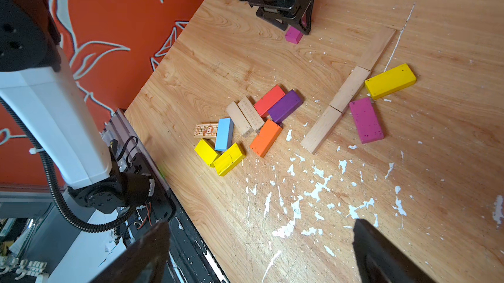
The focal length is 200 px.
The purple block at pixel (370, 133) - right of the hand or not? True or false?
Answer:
True.
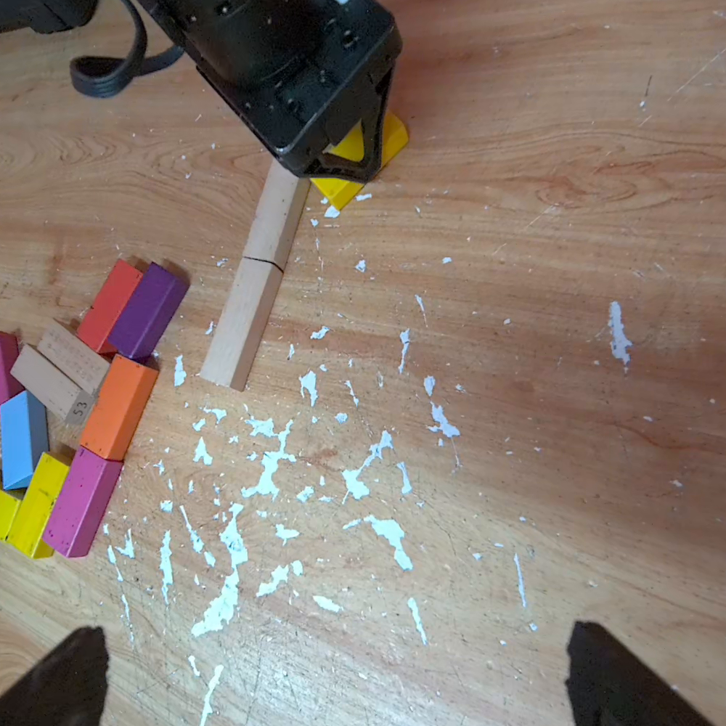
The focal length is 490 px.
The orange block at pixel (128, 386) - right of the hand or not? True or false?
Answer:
False.
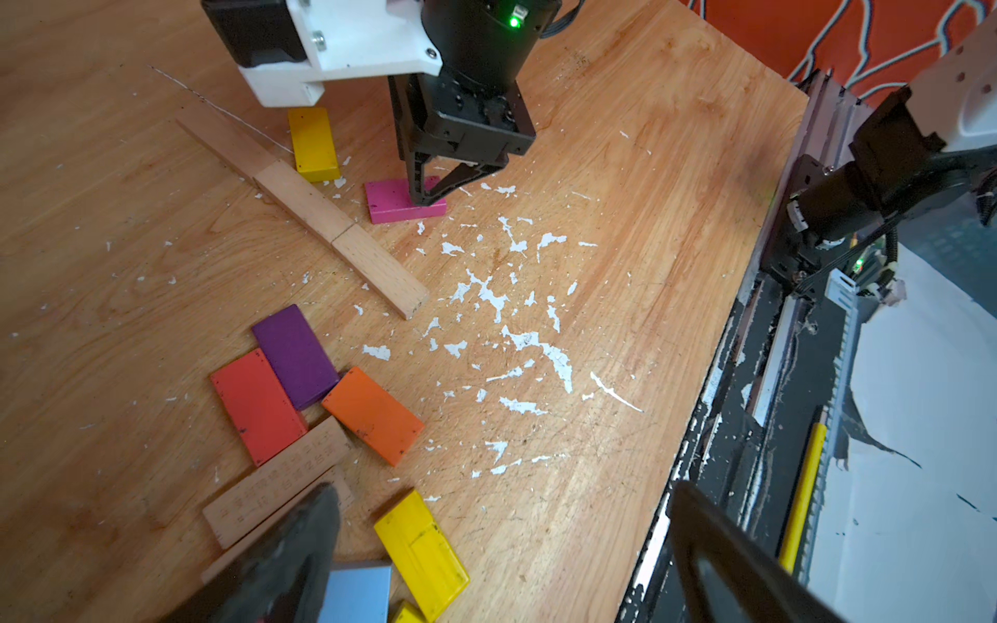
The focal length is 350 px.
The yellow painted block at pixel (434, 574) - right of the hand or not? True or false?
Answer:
False.
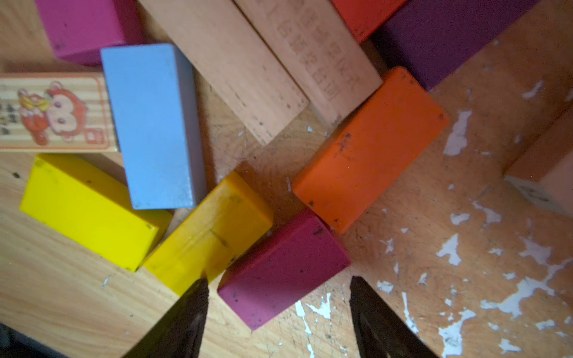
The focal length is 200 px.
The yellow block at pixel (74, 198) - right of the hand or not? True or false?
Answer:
False.
